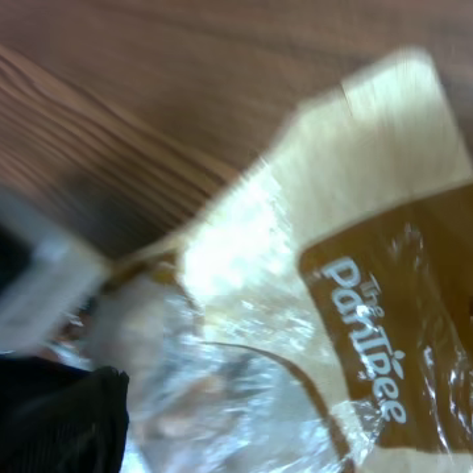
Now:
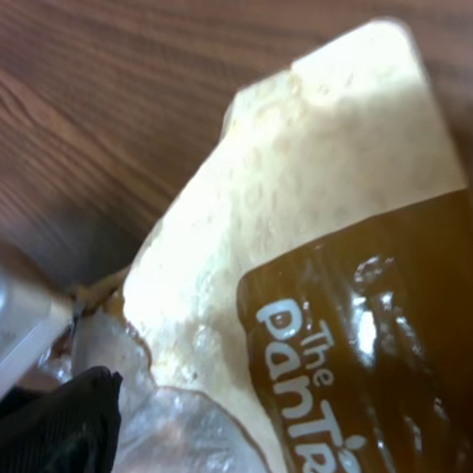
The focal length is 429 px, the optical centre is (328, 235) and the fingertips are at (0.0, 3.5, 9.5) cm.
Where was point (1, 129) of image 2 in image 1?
[10, 106]
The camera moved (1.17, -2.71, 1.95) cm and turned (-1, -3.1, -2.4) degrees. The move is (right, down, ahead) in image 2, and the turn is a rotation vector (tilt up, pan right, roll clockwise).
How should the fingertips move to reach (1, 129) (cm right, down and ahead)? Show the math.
In image 1: (10, 106)
Lens distortion: small
With the camera's turn undone = (10, 106) rotated by (1, 3.1, 2.4) degrees = (49, 90)
Shift in x = 49 - 1 = 48 px
Pixels from centre = 49 - 328 = -279 px
Depth = (focal length * move right - pixels from centre * move ahead) / shift = (429 * 1.17 - (-279) * 1.95) / 48 = (501.93 - (-544.05)) / 48 = 1045.98 / 48 = 21.8 cm
Right of the camera ~ -16.8 cm
Down from the camera ~ -5.5 cm
From the fingertips = (right, down, depth) - fingertips = (-16.8, -5.5, 21.8) - (0.0, 3.5, 9.5) = (-16.8, -9.0, 12.3) cm
Would closing now pinch that exact spot? no
